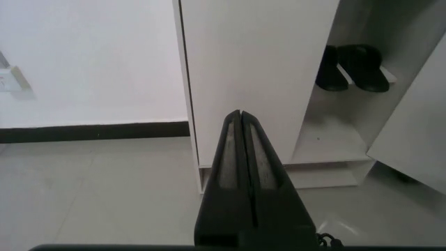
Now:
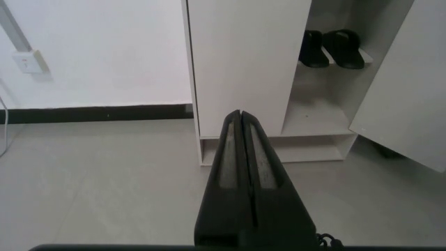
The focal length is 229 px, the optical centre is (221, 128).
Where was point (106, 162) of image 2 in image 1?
[95, 189]
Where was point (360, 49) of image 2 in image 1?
[382, 68]
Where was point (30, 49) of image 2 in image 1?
[7, 66]
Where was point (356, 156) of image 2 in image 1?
[373, 183]
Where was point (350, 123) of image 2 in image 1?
[368, 148]
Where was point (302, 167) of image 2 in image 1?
[313, 195]
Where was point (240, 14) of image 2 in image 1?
[246, 34]
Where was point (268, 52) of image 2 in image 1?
[279, 77]
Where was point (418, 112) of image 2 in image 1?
out of view
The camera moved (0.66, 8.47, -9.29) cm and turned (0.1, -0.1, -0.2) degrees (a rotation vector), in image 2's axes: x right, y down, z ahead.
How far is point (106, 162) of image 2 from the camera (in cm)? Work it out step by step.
In image 1: (95, 189)
Lens distortion: small
Corrected for the turn = (95, 189) rotated by (-0.1, 0.1, 0.2) degrees = (95, 189)
Parallax in y = 189 - 162 = 27 px
Pixels from centre = 189 - 128 = 61 px
Depth = (focal length * move down - pixels from centre * move ahead) / parallax = (229 * 8.47 - 61 * (-9.29)) / 27 = (1939.63 - (-566.69)) / 27 = 2506.32 / 27 = 92.8 cm
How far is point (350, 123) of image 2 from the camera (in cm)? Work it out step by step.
In image 1: (368, 148)
Lens distortion: small
Corrected for the turn = (368, 148) rotated by (-0.1, 0.1, 0.2) degrees = (369, 149)
Parallax in y = 149 - 123 = 26 px
Pixels from centre = 149 - 128 = 21 px
Depth = (focal length * move down - pixels from centre * move ahead) / parallax = (229 * 8.47 - 21 * (-9.29)) / 26 = (1939.63 - (-195.09)) / 26 = 2134.72 / 26 = 82.1 cm
